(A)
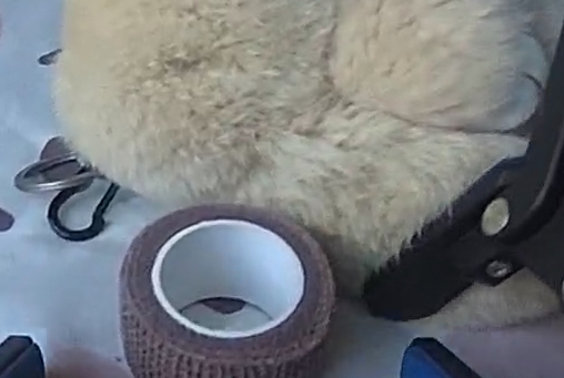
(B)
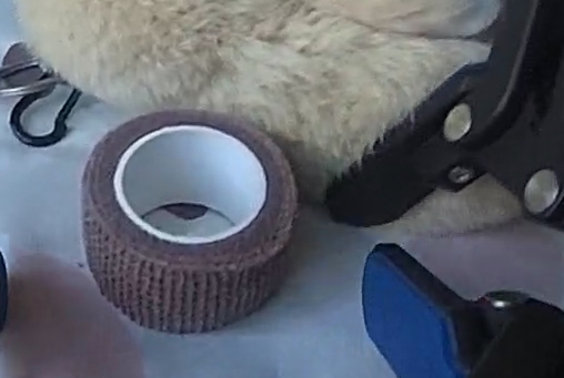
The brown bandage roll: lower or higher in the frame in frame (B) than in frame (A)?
higher
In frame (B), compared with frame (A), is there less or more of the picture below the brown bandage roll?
more
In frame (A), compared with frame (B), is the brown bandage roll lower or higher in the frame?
lower
